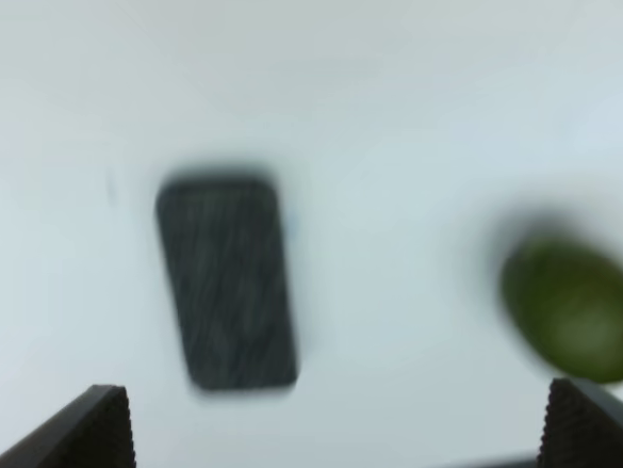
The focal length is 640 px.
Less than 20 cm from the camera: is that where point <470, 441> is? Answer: nope
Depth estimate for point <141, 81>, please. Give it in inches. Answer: 10.0
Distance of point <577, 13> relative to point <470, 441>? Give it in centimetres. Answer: 21.4
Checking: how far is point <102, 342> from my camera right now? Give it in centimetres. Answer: 30.2
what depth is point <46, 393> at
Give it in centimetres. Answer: 31.2
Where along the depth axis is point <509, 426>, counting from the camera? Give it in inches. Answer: 13.3
